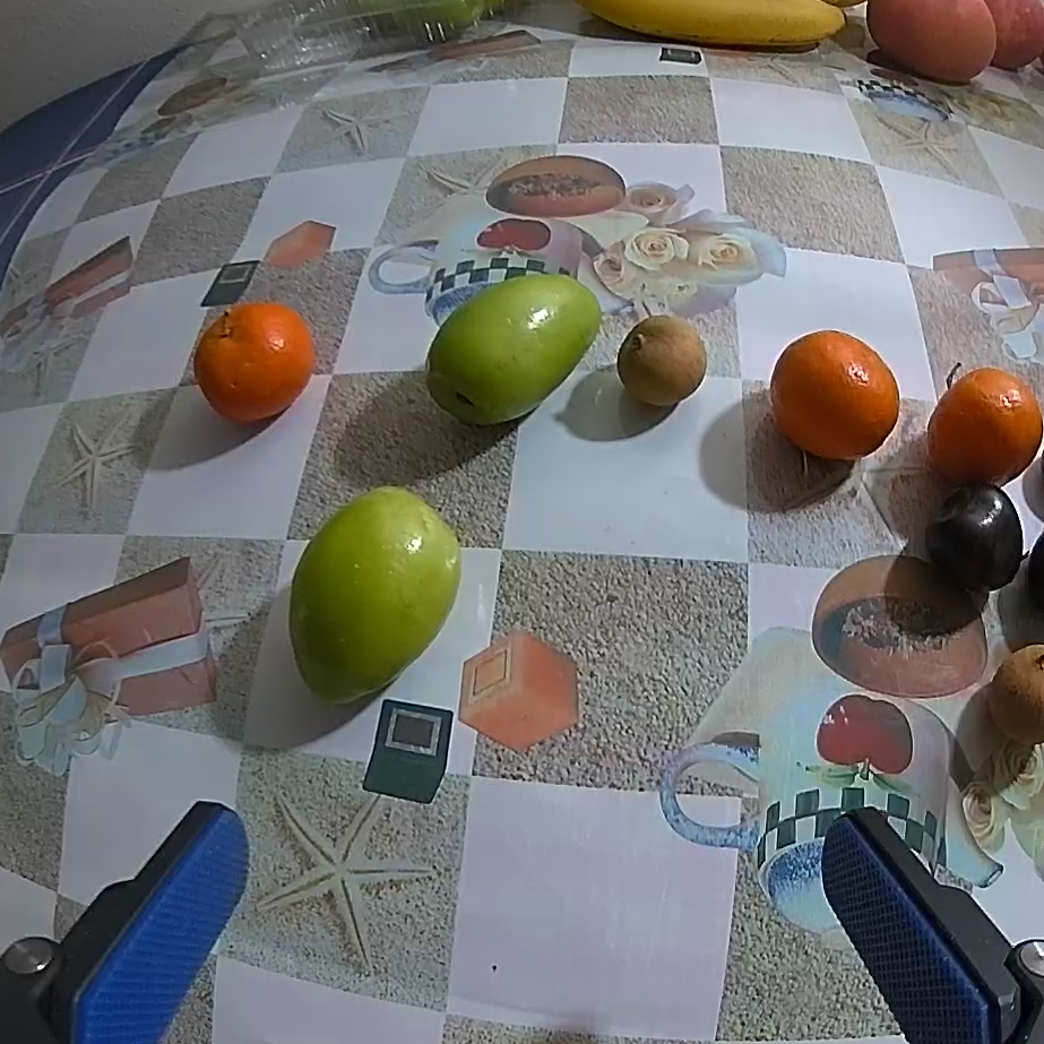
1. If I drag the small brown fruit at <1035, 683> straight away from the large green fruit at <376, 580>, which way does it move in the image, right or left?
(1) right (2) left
(1) right
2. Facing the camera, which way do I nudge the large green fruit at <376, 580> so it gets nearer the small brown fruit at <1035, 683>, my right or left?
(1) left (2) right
(1) left
